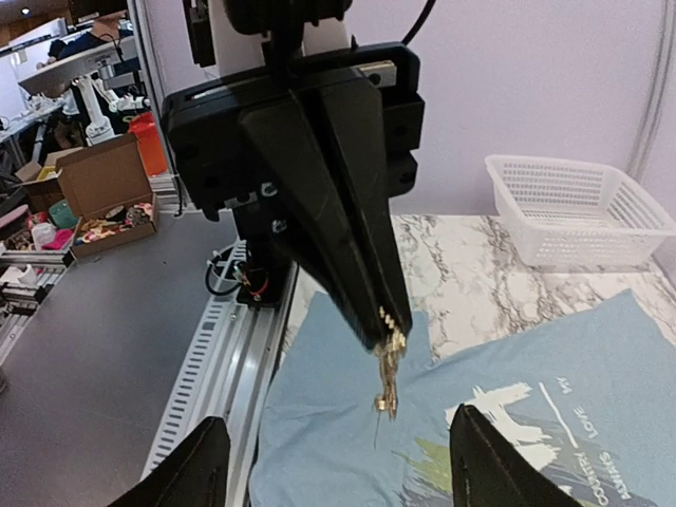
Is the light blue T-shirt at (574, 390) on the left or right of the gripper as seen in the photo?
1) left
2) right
2) right
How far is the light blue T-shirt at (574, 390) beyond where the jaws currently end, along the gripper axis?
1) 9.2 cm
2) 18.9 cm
2) 18.9 cm
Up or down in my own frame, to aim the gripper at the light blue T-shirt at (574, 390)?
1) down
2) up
1) down
